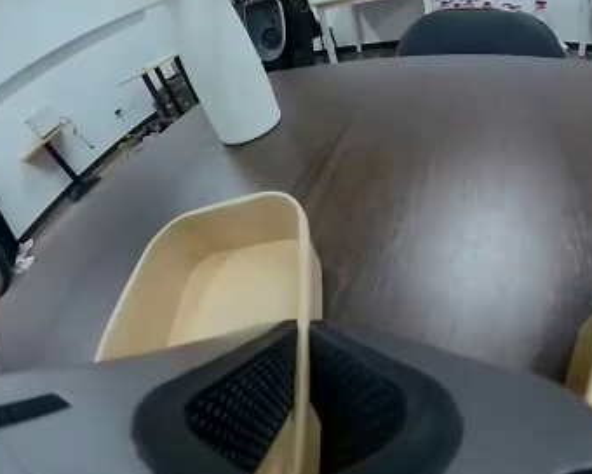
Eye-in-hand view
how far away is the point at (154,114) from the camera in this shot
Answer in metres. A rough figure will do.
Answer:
3.08 m
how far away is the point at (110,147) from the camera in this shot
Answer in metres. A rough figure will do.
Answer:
2.76 m
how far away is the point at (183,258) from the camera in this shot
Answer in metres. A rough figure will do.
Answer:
0.17 m
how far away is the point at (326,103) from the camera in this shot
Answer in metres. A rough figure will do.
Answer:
0.31 m
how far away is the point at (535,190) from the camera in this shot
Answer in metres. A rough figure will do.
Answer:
0.14 m
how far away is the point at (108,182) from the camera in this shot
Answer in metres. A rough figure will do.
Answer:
0.39 m
